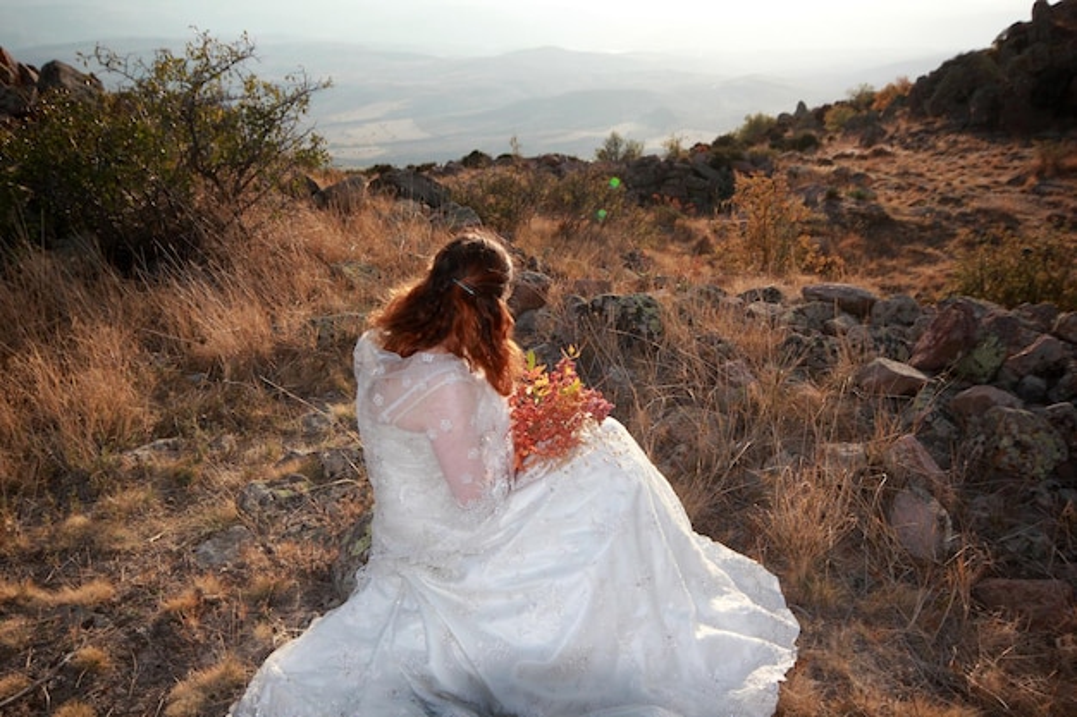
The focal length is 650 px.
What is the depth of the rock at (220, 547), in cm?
334.4
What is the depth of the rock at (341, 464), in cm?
393.4
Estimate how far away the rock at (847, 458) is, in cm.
375.6
